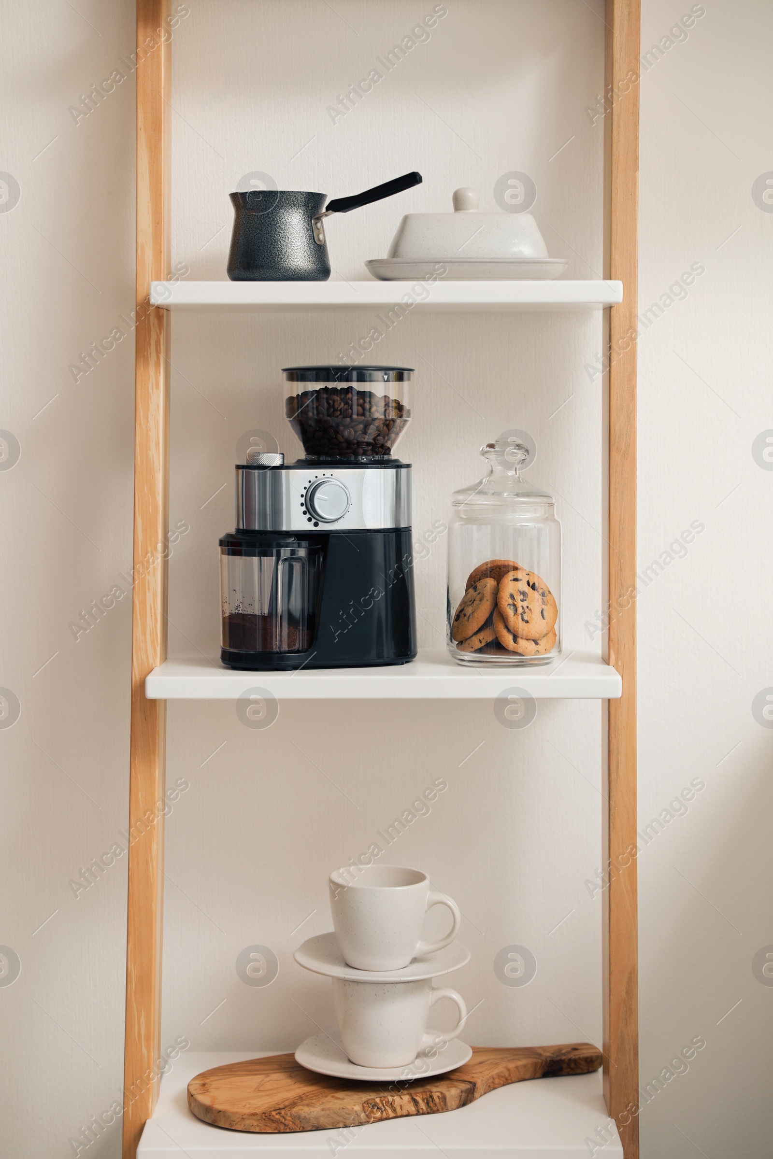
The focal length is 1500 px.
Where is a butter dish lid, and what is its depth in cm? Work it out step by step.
Location: (467, 233)
Endpoints: (395, 233), (540, 233)
Size in the image = 540 - 395 = 145 px
True size ≈ 12.7 cm
Depth = focal length · true size / size in the image = 1500 · 12.7 / 145 = 131.4 cm
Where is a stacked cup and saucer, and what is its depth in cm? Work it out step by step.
Location: (385, 980)
Endpoints: (380, 866), (387, 1079)
Size in the image = √((387 - 380)² + (1079 - 866)²) = 213 px
True size ≈ 19.1 cm
Depth = focal length · true size / size in the image = 1500 · 19.1 / 213 = 134.5 cm
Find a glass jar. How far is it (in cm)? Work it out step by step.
Location: (503, 565)
Endpoints: (506, 432), (506, 664)
Size in the image = 664 - 432 = 232 px
True size ≈ 21.0 cm
Depth = focal length · true size / size in the image = 1500 · 21.0 / 232 = 135.8 cm
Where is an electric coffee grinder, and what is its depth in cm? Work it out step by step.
Location: (324, 531)
Endpoints: (299, 668), (355, 366)
Size in the image = √((355 - 299)² + (668 - 366)²) = 307 px
True size ≈ 27.1 cm
Depth = focal length · true size / size in the image = 1500 · 27.1 / 307 = 132.4 cm
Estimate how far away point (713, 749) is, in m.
1.485
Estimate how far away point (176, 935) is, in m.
1.480
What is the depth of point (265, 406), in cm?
145.6
